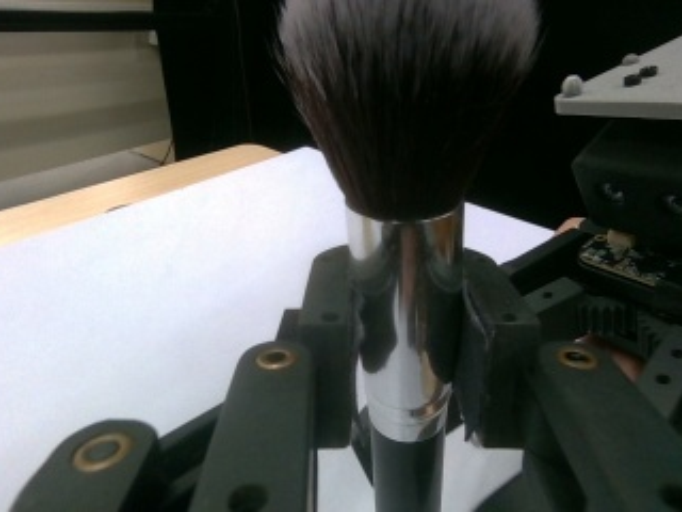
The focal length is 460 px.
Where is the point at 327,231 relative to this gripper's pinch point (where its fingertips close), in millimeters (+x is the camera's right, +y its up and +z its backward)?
(-26, 30, -319)

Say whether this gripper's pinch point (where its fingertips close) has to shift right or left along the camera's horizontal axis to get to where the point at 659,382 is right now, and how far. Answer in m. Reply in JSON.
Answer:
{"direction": "right", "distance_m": 0.068}

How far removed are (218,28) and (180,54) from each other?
13.2 cm

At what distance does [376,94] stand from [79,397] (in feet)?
0.826

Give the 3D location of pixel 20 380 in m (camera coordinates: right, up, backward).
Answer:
(-0.173, -0.067, -0.254)

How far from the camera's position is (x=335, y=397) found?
3.07 inches

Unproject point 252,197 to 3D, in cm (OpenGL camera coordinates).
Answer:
(-9.0, 6.0, -47.5)

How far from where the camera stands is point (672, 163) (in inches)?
4.68

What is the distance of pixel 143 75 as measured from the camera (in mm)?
1610

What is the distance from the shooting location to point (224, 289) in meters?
0.341

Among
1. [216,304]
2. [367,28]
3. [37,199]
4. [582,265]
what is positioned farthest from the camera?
[37,199]

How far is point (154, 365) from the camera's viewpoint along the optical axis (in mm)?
273

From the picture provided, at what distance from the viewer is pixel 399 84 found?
2.54 inches

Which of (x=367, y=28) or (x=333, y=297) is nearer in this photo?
(x=367, y=28)

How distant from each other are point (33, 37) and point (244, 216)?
1280mm

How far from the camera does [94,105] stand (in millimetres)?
1513

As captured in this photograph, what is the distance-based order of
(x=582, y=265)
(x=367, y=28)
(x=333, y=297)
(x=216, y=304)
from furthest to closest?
(x=216, y=304), (x=582, y=265), (x=333, y=297), (x=367, y=28)

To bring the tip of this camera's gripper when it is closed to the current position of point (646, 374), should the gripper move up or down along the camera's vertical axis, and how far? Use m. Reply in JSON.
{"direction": "down", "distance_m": 0.023}

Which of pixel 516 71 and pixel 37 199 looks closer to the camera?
pixel 516 71

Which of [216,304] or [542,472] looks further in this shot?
[216,304]

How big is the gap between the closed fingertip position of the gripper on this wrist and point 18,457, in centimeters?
21.2

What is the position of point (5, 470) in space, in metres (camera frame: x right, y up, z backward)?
(-0.151, -0.096, -0.212)

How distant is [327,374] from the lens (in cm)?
7.7

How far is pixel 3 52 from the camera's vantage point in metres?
1.256

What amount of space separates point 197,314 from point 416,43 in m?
0.282

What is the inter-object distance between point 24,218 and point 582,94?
47.3cm

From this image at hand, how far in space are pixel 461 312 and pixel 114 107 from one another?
1.752m
